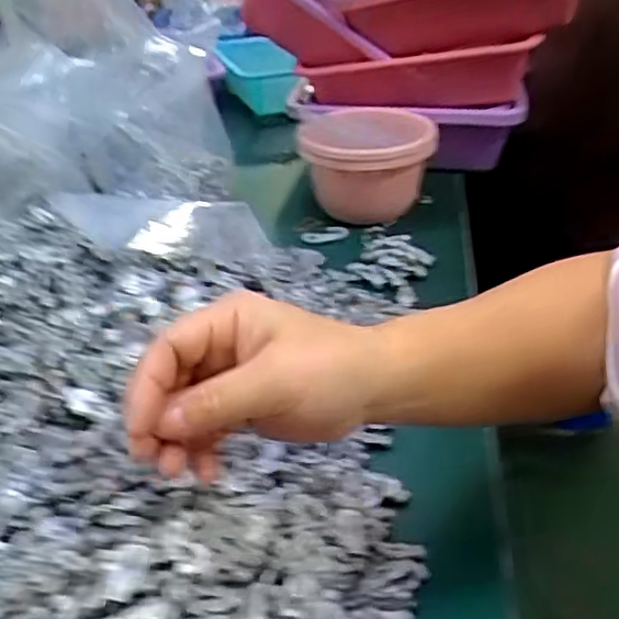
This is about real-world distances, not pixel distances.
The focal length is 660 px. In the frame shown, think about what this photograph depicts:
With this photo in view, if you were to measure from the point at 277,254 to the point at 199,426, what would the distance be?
35.8cm

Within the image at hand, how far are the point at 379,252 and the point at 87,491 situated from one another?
38.0 cm

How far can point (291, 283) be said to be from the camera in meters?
0.60

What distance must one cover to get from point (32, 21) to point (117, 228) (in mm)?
412

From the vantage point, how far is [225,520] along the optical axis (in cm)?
33.6

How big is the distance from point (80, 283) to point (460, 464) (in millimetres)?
304

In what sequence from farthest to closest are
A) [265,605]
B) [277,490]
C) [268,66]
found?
[268,66]
[277,490]
[265,605]

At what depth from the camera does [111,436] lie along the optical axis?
1.188 feet

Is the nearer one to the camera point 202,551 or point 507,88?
point 202,551

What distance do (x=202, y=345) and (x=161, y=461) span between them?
0.05 meters

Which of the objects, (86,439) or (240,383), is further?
(86,439)

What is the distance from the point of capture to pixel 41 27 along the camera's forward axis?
32.14 inches

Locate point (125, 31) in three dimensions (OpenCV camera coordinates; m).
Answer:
(-0.233, -0.352, 0.839)

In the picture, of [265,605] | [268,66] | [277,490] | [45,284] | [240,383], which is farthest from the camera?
[268,66]

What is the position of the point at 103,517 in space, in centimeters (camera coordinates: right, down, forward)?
(-10.3, 10.4, 33.1)

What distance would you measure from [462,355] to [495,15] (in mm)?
481

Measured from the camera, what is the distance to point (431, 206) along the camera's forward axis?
0.74 m

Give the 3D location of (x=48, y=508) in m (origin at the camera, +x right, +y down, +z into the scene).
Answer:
(-0.134, 0.102, 0.340)

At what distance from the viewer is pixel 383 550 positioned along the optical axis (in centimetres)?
37.3

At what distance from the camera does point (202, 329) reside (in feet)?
0.94

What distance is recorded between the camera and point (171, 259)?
1.674ft

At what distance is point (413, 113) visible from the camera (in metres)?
0.73

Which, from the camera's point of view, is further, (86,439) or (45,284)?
(45,284)
